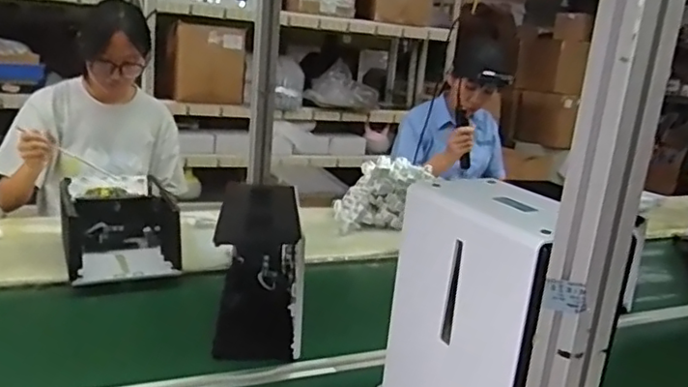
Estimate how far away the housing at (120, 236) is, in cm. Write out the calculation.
Edges: (61, 228), (180, 228)
Physical size: about 25.8 cm
Apparent size = 180 - 61 = 119 px
Focal length: about 600 px
Distance = focal length * physical size / apparent size = 600 * 25.8 / 119 = 130.1 cm
